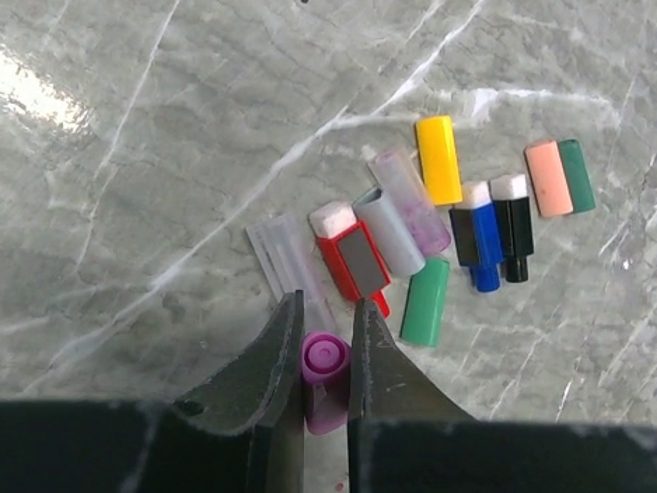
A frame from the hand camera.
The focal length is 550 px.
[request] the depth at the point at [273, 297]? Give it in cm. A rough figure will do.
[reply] The depth is 17 cm.
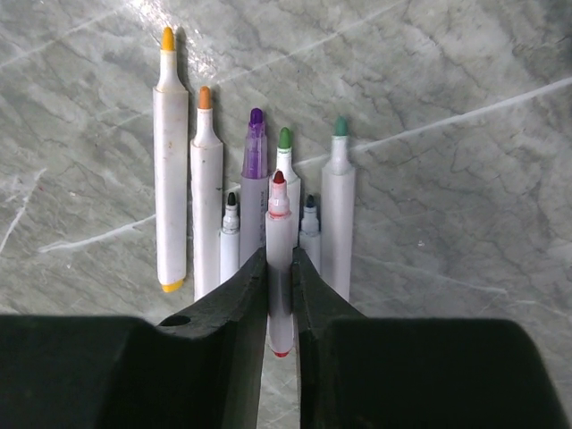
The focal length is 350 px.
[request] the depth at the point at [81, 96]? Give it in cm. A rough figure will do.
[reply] The depth is 14 cm.
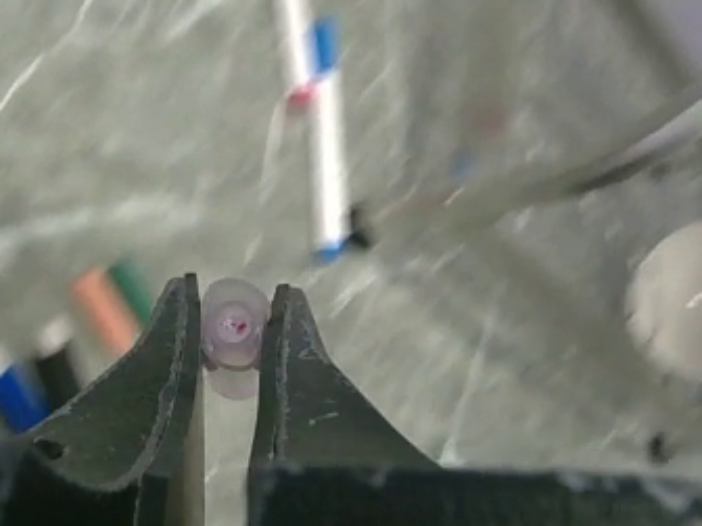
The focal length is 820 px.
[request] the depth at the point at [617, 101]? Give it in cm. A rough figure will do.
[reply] The depth is 74 cm.
